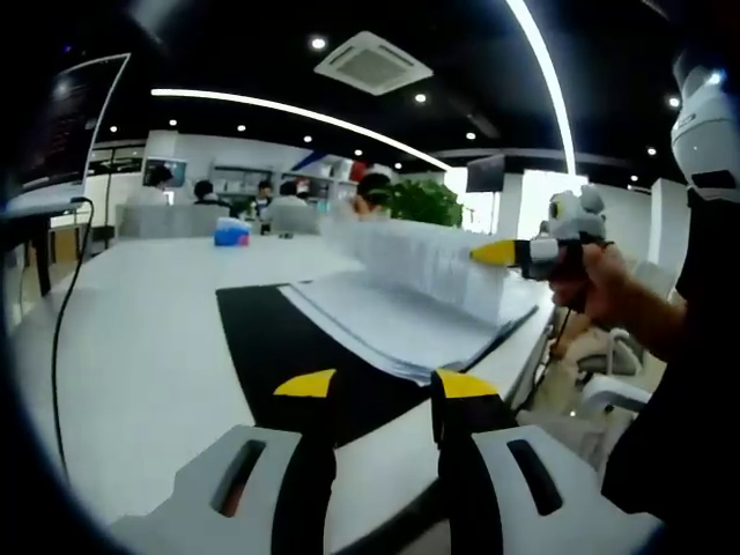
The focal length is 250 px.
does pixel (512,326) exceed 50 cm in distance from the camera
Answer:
no
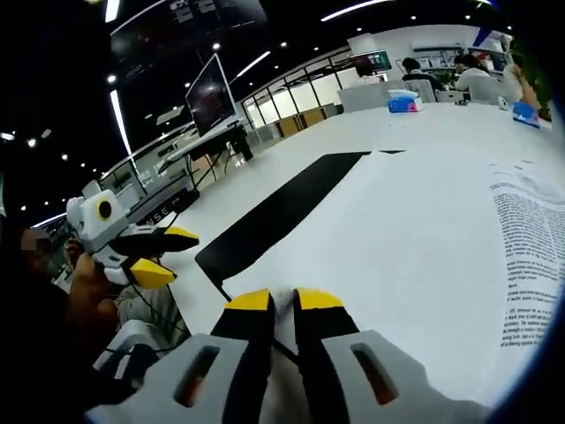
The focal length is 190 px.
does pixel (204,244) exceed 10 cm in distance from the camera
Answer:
yes
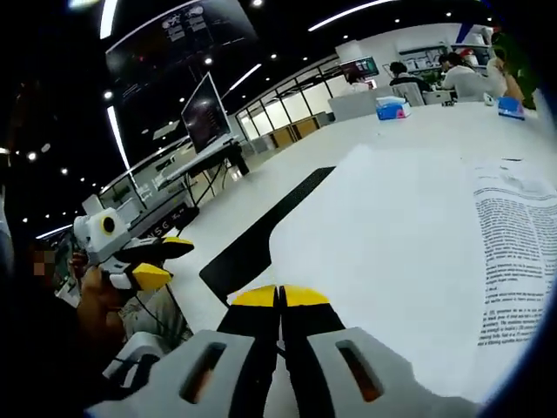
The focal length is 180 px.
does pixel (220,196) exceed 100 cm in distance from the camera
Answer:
no
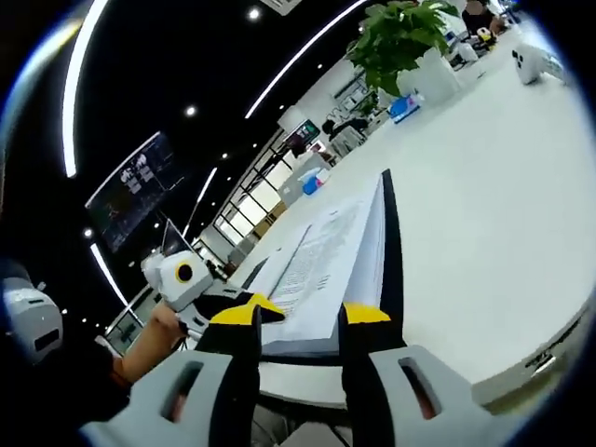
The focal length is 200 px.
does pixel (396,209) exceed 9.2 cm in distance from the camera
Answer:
yes
